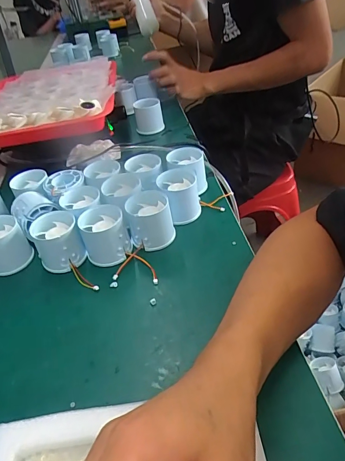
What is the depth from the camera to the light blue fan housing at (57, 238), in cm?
42.1
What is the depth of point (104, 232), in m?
0.395
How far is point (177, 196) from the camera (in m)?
0.436
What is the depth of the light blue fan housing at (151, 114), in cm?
69.1
